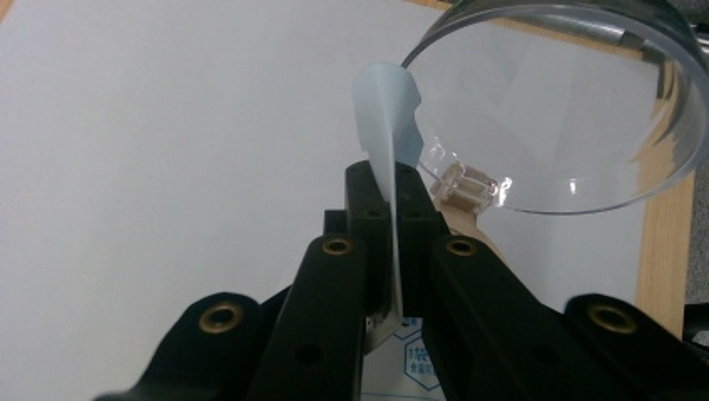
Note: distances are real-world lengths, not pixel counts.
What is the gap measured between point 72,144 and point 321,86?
0.610 ft

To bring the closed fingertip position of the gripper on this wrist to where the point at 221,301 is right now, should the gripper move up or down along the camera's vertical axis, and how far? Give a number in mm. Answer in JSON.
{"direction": "down", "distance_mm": 23}

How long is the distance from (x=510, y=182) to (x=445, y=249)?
2.63 inches

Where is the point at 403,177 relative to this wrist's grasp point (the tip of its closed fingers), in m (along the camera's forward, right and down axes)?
(0.001, 0.010, -0.002)

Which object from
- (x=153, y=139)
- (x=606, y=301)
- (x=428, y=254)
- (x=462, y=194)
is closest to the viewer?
(x=606, y=301)

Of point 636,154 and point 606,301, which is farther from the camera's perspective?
point 636,154

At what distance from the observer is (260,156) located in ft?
0.85

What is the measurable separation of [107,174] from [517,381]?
289mm

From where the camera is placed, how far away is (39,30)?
285 millimetres

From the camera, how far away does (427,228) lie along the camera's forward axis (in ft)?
0.28

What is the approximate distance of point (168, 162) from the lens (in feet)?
0.84

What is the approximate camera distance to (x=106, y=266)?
0.785 ft

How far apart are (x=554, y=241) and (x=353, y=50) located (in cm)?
20.1

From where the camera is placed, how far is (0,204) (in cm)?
25.0

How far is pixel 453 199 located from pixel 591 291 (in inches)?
6.40

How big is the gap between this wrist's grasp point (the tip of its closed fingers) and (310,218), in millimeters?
145

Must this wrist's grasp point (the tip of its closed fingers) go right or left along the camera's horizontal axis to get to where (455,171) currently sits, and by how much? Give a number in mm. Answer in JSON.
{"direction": "right", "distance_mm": 32}

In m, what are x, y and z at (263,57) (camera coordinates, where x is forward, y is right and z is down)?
(0.279, -0.070, -0.110)

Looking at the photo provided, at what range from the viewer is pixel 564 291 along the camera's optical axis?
0.24 meters

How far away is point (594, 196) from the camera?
0.369 ft

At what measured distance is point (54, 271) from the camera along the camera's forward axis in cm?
23.9

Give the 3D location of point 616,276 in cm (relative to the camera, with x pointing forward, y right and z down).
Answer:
(24.0, 17.5, 5.1)

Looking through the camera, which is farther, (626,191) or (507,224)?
(507,224)

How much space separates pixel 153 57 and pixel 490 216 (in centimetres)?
27.9

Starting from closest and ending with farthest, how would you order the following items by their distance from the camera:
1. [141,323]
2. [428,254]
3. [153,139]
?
[428,254] → [141,323] → [153,139]

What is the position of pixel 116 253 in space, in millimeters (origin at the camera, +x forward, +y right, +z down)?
(242, -160, 35)

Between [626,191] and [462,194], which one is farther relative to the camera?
[462,194]
